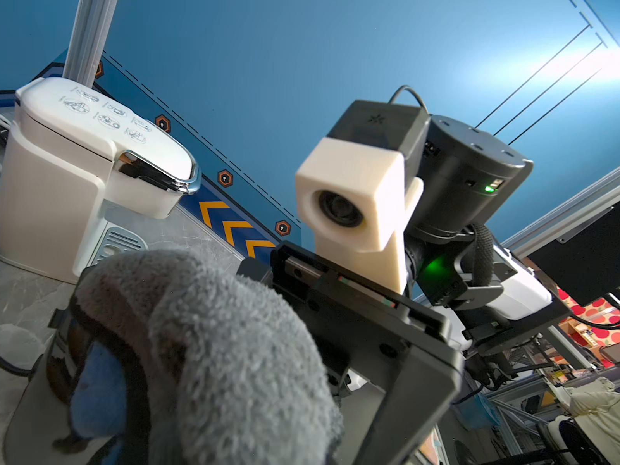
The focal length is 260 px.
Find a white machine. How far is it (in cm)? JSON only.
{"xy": [87, 152], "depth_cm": 28.8}
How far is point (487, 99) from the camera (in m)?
0.53
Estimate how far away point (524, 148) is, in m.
0.56
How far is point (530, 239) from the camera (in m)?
0.61
